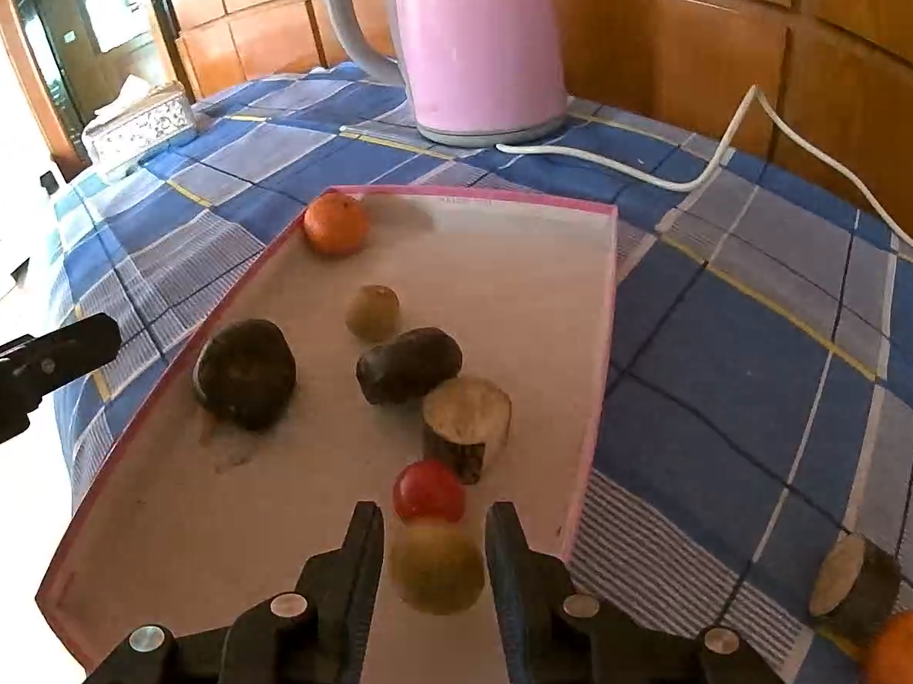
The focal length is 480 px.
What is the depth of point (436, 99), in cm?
35.3
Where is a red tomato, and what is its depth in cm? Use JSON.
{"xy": [429, 494], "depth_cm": 15.8}
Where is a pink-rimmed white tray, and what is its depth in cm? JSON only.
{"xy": [602, 344], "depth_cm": 18.3}
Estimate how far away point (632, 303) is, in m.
0.237
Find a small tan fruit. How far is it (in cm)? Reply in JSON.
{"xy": [372, 311], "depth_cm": 22.5}
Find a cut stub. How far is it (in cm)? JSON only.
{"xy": [466, 426], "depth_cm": 16.9}
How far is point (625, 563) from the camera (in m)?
0.159
